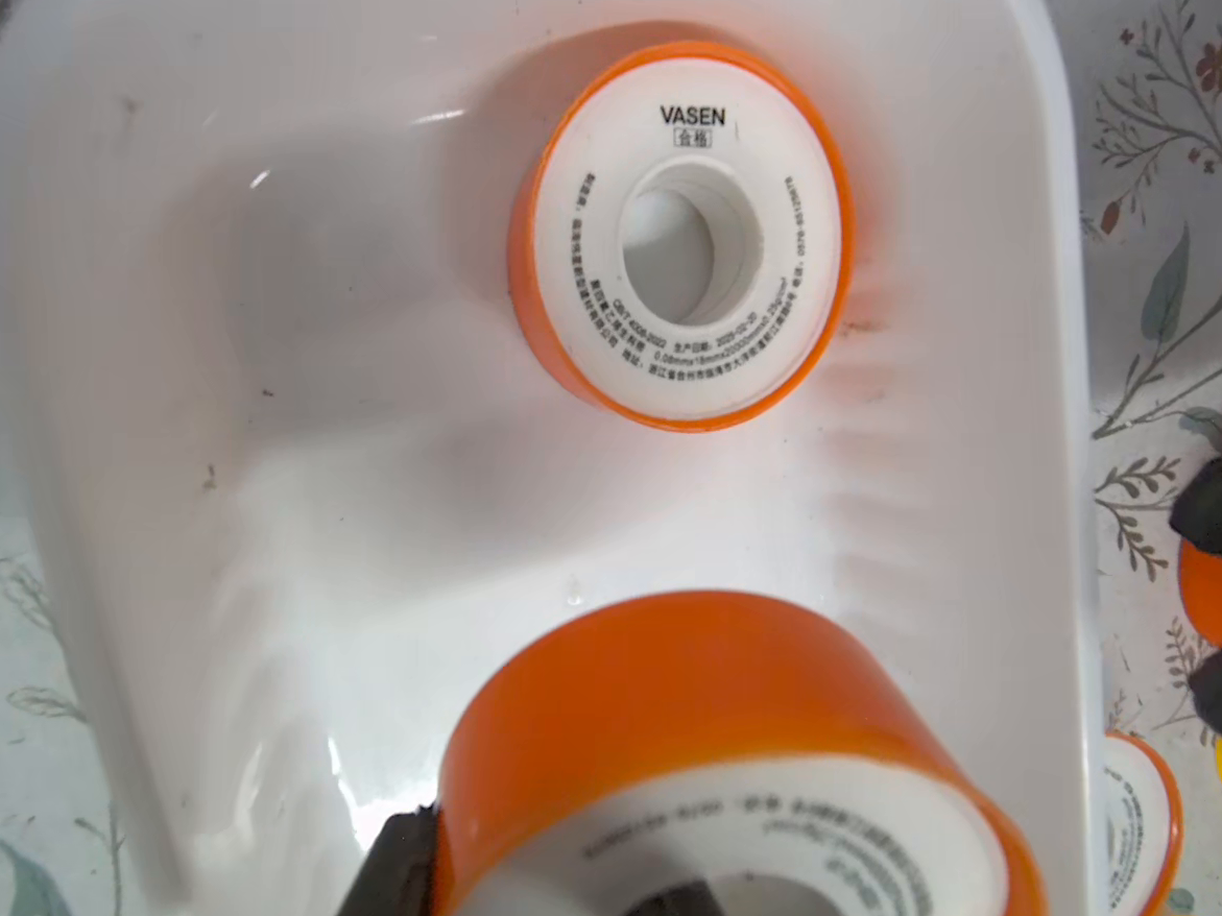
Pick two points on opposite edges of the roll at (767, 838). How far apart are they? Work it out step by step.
Physical size ≈ 6.2 cm
Opposite edges: (439, 838), (1021, 838)
Size in pixels = 1021 - 439 = 582 px
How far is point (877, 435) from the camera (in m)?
0.157
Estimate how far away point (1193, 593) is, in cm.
20.9
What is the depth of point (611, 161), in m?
0.135
